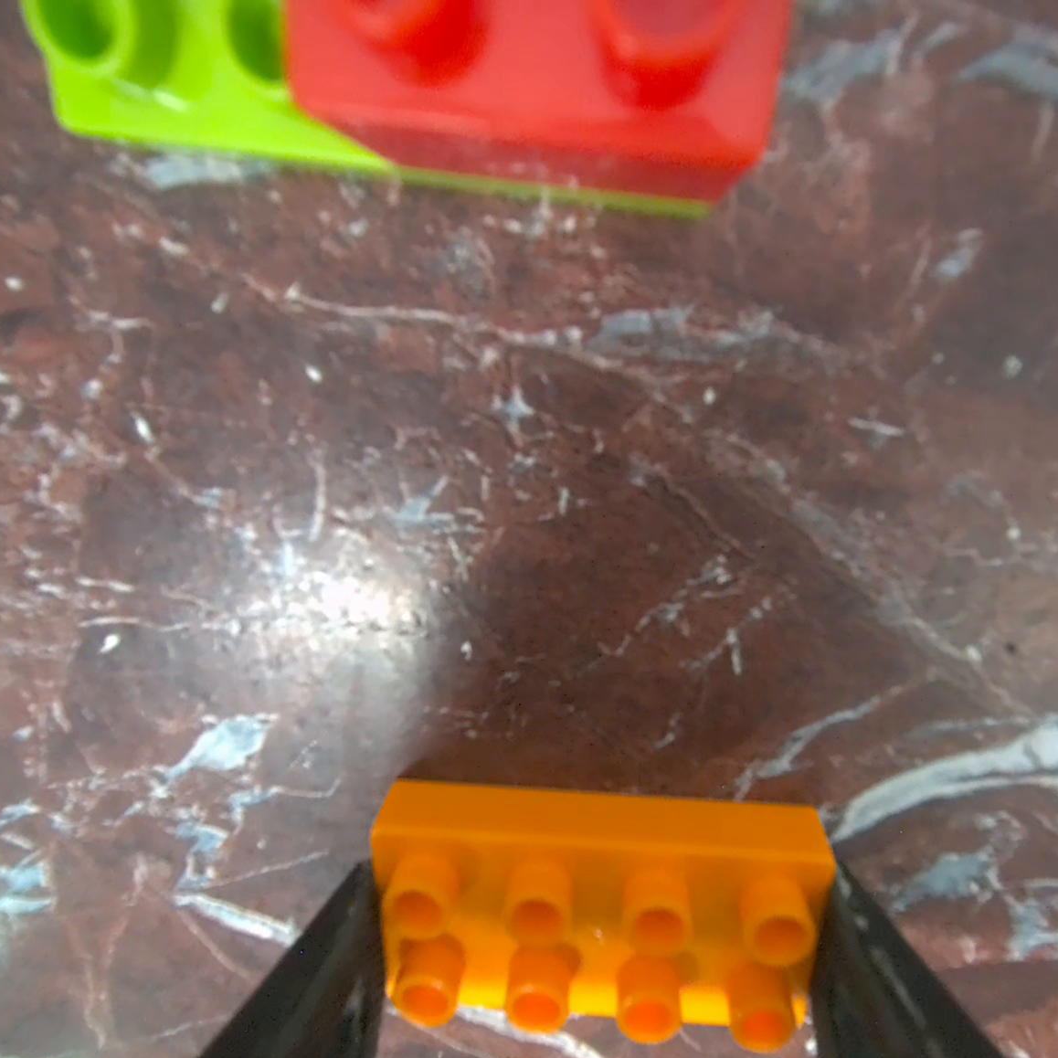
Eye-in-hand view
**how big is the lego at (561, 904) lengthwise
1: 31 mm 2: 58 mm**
2

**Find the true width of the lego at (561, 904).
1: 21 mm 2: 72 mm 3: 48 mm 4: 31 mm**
4

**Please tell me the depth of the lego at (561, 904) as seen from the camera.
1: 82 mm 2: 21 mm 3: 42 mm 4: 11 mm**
1

